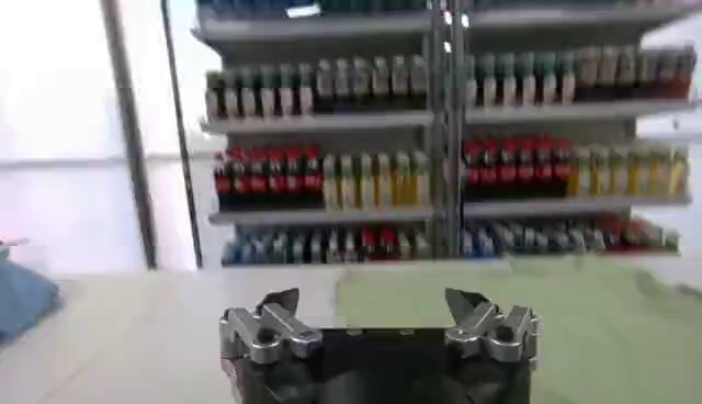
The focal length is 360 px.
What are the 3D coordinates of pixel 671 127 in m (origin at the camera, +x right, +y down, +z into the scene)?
(1.615, -0.398, 1.816)

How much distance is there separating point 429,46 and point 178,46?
121.1 cm

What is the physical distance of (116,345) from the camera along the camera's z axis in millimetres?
452

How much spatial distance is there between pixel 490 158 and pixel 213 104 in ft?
3.12

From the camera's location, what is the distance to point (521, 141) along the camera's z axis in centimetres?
130.7

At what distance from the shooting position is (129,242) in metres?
2.10

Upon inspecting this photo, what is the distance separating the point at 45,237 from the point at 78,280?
1.97 m

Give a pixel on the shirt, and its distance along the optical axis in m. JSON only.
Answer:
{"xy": [570, 317], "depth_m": 0.459}

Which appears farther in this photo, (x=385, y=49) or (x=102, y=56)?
(x=102, y=56)

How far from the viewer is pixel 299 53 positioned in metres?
1.35

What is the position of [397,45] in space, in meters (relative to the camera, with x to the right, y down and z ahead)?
(0.166, -0.586, 1.314)

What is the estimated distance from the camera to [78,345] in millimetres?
456

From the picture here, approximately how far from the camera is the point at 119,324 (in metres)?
0.50

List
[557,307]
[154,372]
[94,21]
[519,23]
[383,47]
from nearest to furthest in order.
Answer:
[154,372] → [557,307] → [519,23] → [383,47] → [94,21]

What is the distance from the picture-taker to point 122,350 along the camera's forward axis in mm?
442

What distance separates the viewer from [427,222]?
1.39m

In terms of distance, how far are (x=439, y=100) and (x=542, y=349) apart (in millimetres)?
1015

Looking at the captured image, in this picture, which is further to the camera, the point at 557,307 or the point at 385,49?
the point at 385,49
